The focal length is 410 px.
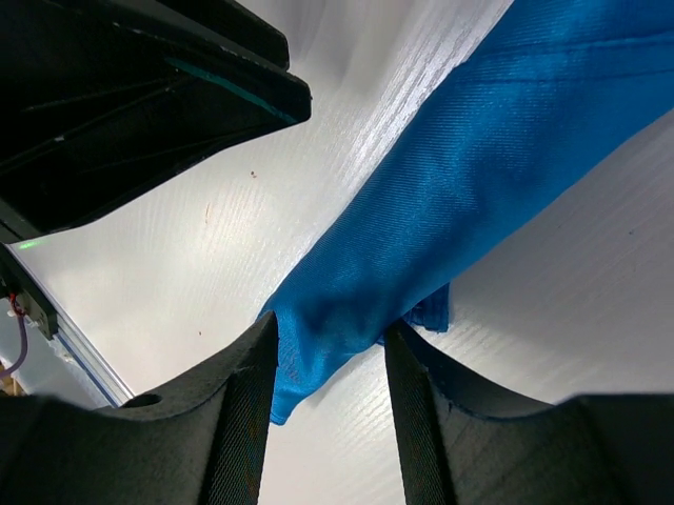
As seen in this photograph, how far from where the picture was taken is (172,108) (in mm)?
103

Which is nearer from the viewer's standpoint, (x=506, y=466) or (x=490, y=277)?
(x=506, y=466)

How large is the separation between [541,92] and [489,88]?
0.036ft

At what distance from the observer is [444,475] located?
0.220 ft

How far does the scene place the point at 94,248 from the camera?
0.316 metres

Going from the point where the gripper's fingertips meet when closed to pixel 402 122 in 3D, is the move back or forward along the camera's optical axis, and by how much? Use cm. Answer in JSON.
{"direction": "back", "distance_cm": 2.3}

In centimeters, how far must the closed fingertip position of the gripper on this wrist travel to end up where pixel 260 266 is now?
6.2

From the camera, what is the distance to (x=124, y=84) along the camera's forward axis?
0.093m

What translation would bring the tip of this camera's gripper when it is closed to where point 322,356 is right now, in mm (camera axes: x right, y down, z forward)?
(-3, 17, 4)

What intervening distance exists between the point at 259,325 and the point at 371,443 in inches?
5.00

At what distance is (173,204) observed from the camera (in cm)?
22.1

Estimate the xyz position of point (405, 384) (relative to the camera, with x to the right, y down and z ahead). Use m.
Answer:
(0.017, 0.032, 0.101)

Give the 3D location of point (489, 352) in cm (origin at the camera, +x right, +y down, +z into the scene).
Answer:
(5.4, 3.5, 14.3)

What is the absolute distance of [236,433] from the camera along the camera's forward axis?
0.083 metres

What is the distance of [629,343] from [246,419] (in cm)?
10.5

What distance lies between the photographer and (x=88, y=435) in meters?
0.040

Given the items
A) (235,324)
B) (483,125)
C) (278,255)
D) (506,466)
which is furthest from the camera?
(235,324)

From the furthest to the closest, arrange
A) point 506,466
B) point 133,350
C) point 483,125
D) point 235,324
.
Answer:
point 133,350 > point 235,324 > point 483,125 > point 506,466

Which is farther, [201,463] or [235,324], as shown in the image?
[235,324]

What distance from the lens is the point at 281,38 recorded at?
0.131 m

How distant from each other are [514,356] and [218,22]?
0.140m

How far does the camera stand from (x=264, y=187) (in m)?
0.174

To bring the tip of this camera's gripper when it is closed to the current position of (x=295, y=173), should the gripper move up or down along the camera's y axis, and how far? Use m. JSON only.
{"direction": "up", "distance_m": 0.052}

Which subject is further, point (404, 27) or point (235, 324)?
point (235, 324)

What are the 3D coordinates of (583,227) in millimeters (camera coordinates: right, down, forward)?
(66, -7, 108)

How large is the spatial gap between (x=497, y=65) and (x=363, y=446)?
192 millimetres

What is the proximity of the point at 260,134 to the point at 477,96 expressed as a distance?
0.062 metres
